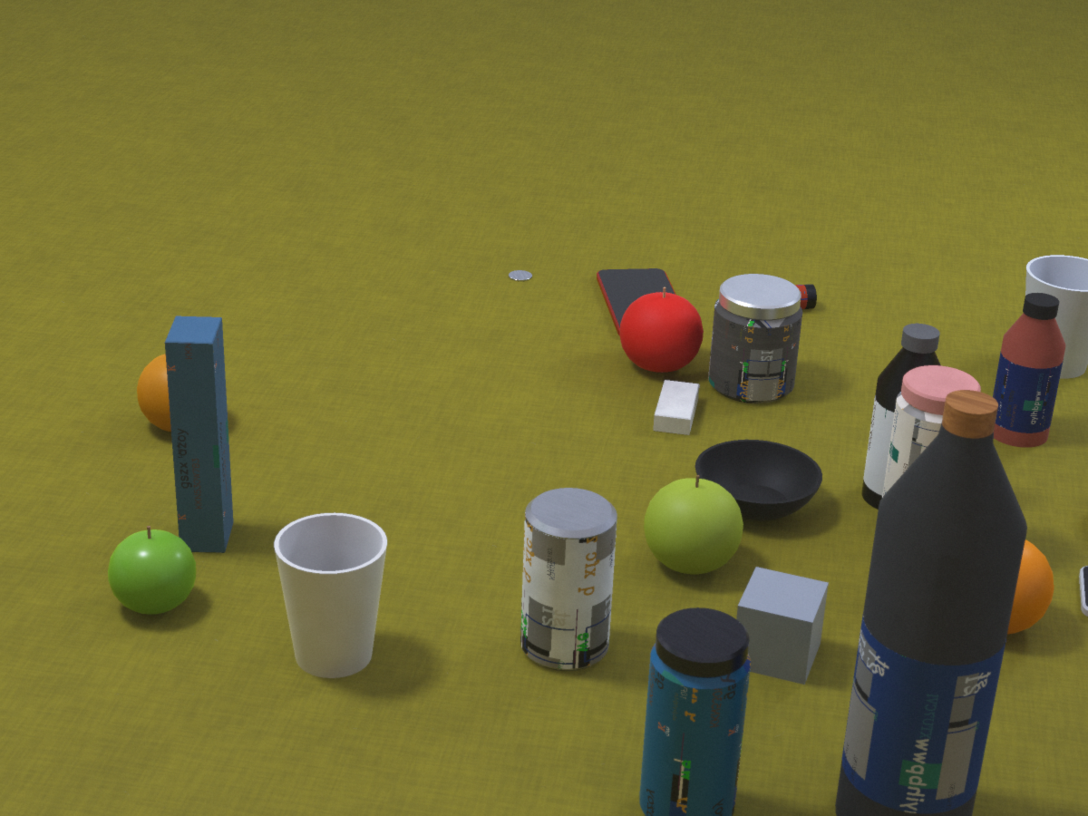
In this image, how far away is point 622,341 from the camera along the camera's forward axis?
1721mm

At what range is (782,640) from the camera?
50.82 inches

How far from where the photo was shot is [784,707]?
4.189ft

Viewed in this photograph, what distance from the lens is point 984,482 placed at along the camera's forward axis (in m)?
1.032

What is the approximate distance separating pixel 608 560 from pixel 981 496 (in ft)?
1.064

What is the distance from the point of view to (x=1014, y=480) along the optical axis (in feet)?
5.167

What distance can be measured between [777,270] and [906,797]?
937mm

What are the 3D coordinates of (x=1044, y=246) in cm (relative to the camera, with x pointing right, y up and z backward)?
(57.9, 18.7, -205.6)

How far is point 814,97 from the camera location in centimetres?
250.8

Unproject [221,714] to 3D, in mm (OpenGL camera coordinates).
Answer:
(-226, -215, -1248)

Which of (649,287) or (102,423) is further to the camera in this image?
(649,287)

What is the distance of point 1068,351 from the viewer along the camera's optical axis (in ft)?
5.701

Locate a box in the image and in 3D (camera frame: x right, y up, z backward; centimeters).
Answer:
(199, 432), at (-26.6, -1.9, -137.5)

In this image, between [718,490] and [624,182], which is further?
[624,182]

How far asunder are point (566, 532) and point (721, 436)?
16.22 inches

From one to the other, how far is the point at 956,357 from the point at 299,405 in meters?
0.659

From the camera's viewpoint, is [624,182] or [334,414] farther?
[624,182]

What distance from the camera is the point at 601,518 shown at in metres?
1.264
